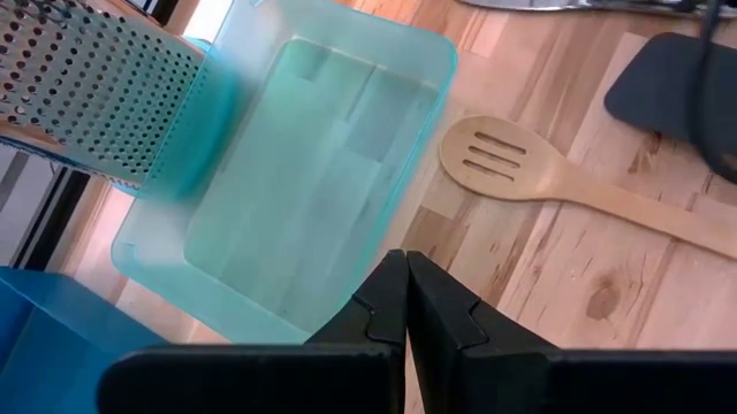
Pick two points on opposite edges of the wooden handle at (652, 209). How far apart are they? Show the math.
True size ≈ 2.0 cm
Edge pixels: (647, 227), (655, 200)
Size in pixels = √((655 - 647)² + (227 - 200)²) = 28 px
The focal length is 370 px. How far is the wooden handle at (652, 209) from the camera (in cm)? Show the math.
Distance = focal length × true size / size in pixels = 370 × 2.0 / 28 = 26.4 cm
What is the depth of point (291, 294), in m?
0.32
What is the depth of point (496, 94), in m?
0.31
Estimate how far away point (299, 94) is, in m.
0.35
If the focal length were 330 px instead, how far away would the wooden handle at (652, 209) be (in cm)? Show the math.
Distance = focal length × true size / size in pixels = 330 × 2.0 / 28 = 23.6 cm
